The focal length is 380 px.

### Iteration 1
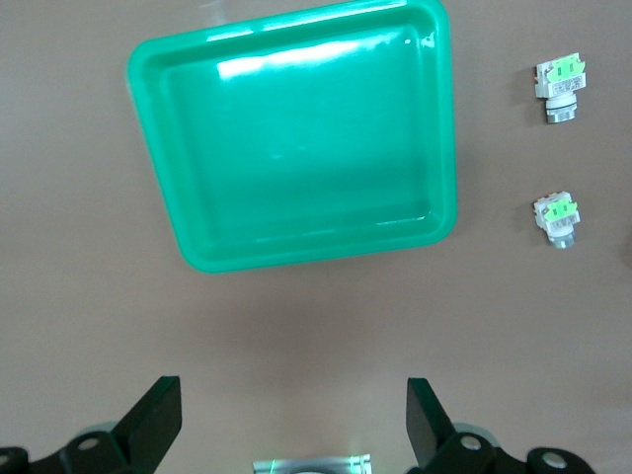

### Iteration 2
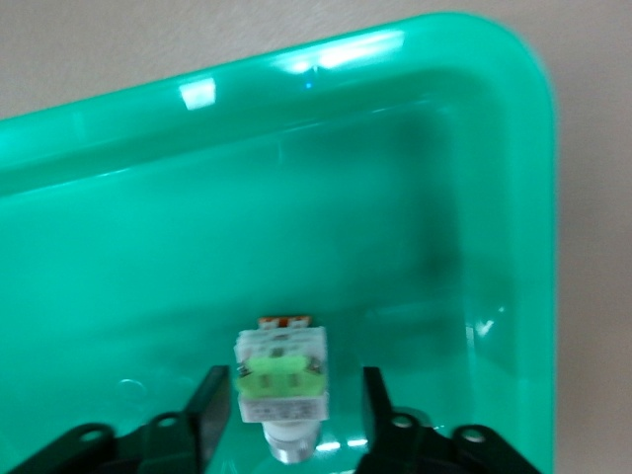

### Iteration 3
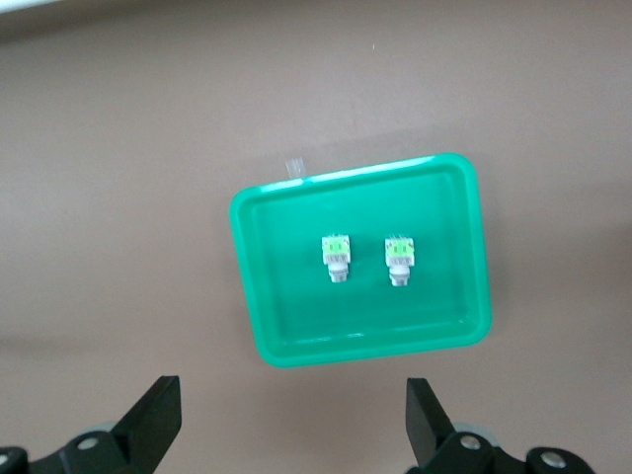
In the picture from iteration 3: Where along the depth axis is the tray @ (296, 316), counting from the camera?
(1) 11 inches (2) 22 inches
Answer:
2
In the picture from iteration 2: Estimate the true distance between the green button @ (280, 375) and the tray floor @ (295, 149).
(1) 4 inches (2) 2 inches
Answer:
1
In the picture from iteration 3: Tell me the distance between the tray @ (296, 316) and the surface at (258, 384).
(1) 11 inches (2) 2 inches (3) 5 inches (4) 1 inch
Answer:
3
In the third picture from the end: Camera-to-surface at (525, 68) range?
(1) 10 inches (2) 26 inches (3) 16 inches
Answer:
3
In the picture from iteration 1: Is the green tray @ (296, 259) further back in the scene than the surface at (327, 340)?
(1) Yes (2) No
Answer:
2
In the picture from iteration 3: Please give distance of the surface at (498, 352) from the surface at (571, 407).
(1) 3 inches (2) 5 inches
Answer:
2
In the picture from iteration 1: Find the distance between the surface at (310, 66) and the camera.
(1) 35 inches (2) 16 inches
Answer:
2
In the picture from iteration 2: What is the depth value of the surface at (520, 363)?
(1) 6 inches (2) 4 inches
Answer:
1
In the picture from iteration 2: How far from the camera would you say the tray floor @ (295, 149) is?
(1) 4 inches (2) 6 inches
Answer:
2
